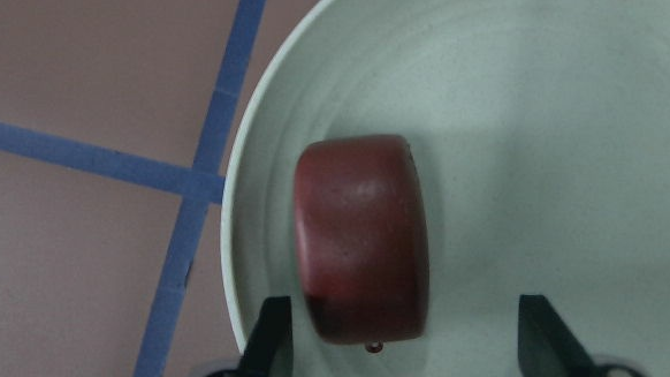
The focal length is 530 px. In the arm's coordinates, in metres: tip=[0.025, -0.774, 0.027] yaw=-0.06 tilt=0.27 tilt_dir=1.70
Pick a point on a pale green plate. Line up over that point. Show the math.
Pale green plate: pixel (541, 50)
Where the gripper would land: (403, 321)
Offset right in the image ≈ 0.051 m
Offset up in the image ≈ 0.087 m
Image right, in the arm's axes = (cos(yaw), sin(yaw)) = (cos(-0.06), sin(-0.06)) = (0.998, -0.060)
Image up, in the arm's axes = (-sin(yaw), cos(yaw)) = (0.060, 0.998)
Move = offset right × image right + offset up × image up = 0.051 × (0.998, -0.060) + 0.087 × (0.060, 0.998) = (0.056, 0.084) m
Goal = tip + move = (0.025, -0.774) + (0.056, 0.084) = (0.081, -0.690) m
Distance to move = √(0.056² + 0.084²) = 0.101 m
Lined up before moving (within 0.02 m)? 0.101 ≥ 0.02, so no
